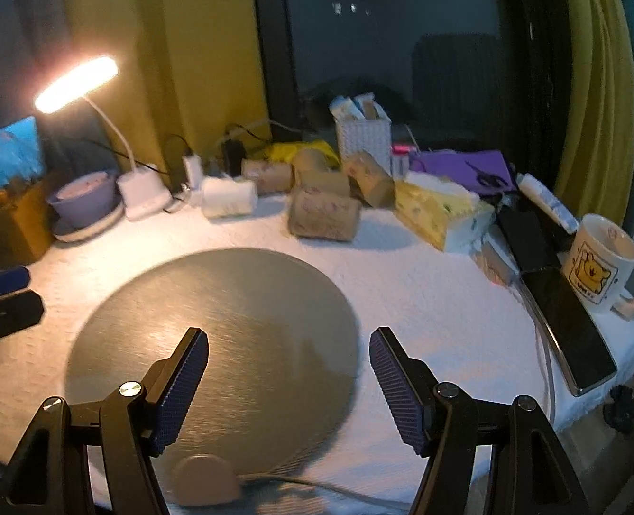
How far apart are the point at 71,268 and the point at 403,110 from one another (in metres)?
0.870

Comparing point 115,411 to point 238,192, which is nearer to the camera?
point 115,411

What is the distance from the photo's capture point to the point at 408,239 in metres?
0.382

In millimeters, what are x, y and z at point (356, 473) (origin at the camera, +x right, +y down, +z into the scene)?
(32, 151, 164)

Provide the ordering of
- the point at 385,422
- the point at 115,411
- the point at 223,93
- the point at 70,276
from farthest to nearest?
the point at 223,93, the point at 70,276, the point at 385,422, the point at 115,411

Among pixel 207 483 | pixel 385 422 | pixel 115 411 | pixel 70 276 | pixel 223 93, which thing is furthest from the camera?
pixel 223 93

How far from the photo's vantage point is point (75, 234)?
42.2cm

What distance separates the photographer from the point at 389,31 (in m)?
0.573

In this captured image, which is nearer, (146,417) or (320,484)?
(146,417)

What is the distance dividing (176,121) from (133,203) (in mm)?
195

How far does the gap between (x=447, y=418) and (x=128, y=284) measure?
1.303 ft

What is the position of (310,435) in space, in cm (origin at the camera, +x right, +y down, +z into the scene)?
(-0.2, 13.2, 18.9)

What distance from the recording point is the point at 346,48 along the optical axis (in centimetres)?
57.0

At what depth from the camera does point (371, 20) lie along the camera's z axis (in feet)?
1.775

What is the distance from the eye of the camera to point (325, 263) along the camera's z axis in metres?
0.356

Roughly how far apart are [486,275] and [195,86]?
1.901 feet

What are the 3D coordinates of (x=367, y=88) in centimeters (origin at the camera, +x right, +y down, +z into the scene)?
(13.9, -42.8, 65.1)

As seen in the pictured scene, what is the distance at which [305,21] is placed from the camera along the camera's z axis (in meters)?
0.496

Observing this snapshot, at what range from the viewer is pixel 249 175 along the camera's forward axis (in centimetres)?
48.6

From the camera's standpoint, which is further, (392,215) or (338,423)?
(392,215)

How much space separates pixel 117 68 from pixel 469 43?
0.973m

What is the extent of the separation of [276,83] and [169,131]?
0.817 feet

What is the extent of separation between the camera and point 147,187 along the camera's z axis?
519mm
